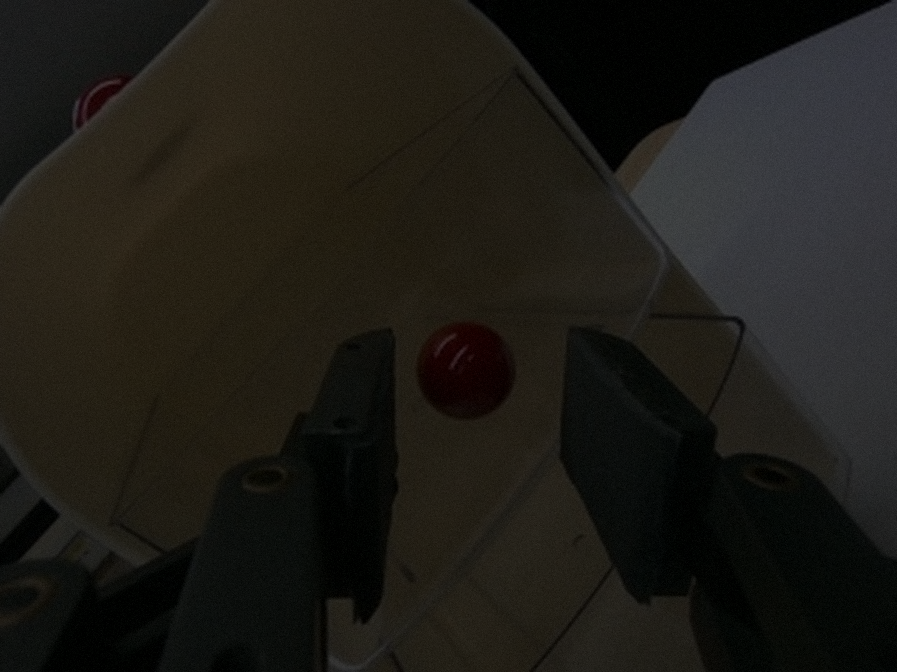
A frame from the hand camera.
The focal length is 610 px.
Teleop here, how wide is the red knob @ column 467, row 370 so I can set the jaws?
14 millimetres

